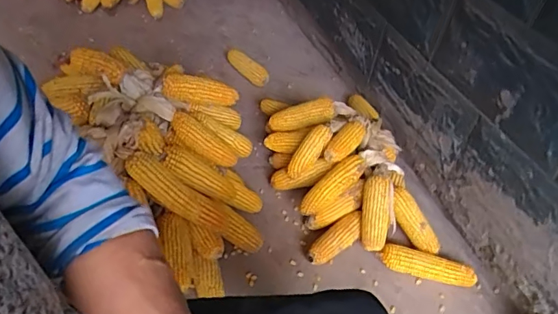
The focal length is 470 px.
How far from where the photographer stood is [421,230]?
1089 mm

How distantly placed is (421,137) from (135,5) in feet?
3.753

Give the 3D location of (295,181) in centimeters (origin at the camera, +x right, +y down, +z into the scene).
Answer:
(4.1, 6.0, 116.4)

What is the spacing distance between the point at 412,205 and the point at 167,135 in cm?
57.4

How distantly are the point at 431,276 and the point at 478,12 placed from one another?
1.881ft

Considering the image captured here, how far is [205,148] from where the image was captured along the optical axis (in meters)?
0.950

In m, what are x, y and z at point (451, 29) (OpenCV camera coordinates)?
(0.381, -0.281, 1.045)

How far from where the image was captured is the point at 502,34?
0.949 m

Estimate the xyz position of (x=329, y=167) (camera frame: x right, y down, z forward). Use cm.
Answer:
(12.4, 2.4, 115.2)

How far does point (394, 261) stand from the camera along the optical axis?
41.68 inches

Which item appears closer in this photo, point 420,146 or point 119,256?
point 119,256

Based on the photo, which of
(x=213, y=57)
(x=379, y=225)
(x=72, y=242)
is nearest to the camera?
(x=72, y=242)

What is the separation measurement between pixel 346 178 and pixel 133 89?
0.517 meters

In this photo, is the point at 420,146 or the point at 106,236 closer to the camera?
the point at 106,236

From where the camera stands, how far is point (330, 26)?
1573mm

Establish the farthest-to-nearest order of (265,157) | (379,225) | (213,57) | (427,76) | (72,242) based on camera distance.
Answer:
(213,57), (265,157), (427,76), (379,225), (72,242)

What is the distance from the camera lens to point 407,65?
1208mm

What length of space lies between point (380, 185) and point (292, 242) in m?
0.243

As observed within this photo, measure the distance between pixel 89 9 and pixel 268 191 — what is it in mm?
1066

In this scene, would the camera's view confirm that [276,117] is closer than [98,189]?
No

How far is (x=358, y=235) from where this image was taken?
1.094 metres

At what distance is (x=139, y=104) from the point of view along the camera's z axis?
36.05 inches

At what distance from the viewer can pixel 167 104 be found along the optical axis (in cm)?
92.7
